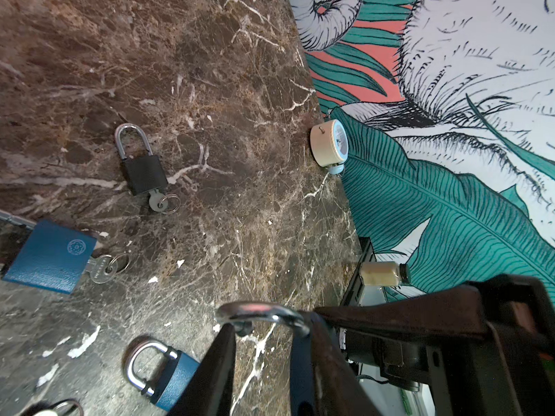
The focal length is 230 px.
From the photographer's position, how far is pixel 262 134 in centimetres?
36.3

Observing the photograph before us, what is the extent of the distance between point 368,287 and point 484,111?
444 mm

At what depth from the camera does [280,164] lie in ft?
1.282

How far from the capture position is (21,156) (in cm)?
14.9

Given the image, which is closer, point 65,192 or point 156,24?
point 65,192

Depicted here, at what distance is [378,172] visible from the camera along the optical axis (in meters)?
0.621

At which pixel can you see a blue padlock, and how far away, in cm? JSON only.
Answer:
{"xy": [51, 256], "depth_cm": 14.5}

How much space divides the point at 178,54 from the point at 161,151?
0.378 feet

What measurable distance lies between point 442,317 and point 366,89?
575 millimetres

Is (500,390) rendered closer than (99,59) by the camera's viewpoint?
Yes

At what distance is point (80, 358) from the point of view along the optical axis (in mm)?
161

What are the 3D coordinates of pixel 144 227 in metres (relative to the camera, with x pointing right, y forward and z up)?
(-0.120, 0.206, -0.016)

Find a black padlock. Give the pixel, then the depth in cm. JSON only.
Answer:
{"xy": [143, 174], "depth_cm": 20.1}

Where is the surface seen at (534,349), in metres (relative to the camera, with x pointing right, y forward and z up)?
(0.101, 0.098, -0.052)

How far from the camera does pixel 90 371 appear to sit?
0.165 metres

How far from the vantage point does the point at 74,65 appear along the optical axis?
17.8 cm

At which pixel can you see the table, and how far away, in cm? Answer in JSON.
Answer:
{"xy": [231, 90], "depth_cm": 32.2}

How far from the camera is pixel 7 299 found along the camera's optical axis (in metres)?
0.138

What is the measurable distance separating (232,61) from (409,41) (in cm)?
40.8

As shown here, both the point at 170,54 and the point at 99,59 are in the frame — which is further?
the point at 170,54
